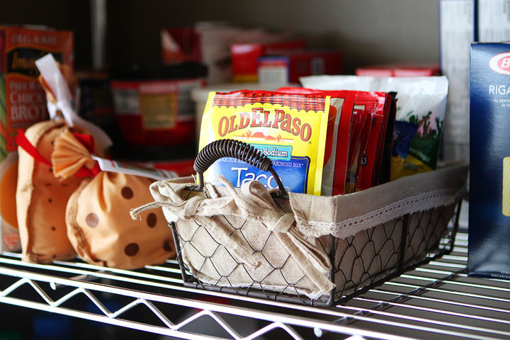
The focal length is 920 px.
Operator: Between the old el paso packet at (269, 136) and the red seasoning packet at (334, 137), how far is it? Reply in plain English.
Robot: The distance of the red seasoning packet at (334, 137) from the old el paso packet at (269, 136) is about 59 mm.
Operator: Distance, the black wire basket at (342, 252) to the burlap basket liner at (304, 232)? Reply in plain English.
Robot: The real-world distance between the black wire basket at (342, 252) and the burlap basket liner at (304, 232) is approximately 43 mm.
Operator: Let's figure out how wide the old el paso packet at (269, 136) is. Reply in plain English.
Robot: The estimated width of the old el paso packet at (269, 136) is 113 mm.
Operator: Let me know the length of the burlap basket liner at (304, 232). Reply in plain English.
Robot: Along its longest axis, the burlap basket liner at (304, 232) measures 279 mm.
